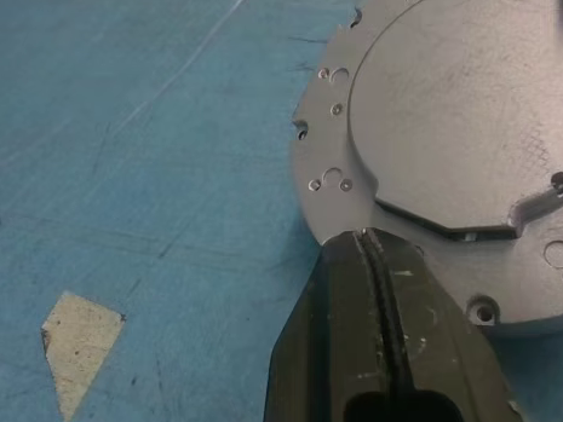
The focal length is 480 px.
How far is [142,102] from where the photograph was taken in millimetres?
198

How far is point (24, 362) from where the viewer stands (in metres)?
0.134

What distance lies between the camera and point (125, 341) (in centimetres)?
13.1

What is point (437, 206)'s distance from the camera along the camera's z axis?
0.307 ft

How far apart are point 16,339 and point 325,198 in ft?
0.320

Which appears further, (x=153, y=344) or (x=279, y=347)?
(x=153, y=344)

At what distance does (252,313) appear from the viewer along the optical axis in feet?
0.421

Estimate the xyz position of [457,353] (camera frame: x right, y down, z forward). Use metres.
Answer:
(0.023, 0.019, 0.061)

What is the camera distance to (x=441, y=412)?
0.057 metres

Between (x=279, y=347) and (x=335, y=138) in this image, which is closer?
(x=279, y=347)

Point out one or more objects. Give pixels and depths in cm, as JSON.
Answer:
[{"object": "paper scrap", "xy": [78, 344], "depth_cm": 13.4}]

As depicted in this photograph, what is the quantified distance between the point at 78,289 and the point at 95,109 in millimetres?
87

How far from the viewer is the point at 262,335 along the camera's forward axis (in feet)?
0.406

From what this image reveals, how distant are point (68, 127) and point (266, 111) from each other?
8.3 cm

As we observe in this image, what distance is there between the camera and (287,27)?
211mm

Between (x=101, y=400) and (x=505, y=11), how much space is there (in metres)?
0.134

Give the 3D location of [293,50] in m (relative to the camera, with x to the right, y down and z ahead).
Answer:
(0.005, -0.068, 0.200)

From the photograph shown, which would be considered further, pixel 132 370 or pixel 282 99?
pixel 282 99
